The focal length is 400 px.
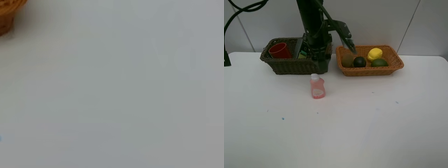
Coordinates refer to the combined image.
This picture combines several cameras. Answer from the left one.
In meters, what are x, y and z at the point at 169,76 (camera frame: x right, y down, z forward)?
(0.068, -0.009, 0.479)

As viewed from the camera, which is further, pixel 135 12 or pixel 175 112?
pixel 135 12

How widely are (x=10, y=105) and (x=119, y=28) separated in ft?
0.586

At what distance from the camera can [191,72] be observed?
1.587 ft

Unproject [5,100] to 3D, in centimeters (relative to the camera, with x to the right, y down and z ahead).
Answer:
(-12.4, 1.9, 45.6)

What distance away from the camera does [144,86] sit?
0.470 m

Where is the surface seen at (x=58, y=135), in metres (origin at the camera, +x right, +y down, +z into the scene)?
(-0.058, 0.056, 0.427)

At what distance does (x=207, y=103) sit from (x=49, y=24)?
0.230m

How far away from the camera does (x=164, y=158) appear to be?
0.411m

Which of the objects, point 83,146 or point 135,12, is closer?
point 83,146

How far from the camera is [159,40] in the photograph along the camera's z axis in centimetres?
51.7

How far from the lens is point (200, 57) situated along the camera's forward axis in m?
0.498

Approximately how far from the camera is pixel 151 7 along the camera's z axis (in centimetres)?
55.8

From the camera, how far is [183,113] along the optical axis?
44.6 cm

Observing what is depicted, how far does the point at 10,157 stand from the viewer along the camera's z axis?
41.1 centimetres

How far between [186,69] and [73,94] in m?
0.138

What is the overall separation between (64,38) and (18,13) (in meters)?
0.084

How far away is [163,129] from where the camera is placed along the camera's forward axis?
1.419 ft

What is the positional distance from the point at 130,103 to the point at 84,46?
10.7cm

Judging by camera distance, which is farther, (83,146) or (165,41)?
(165,41)

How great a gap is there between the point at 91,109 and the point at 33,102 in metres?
0.067
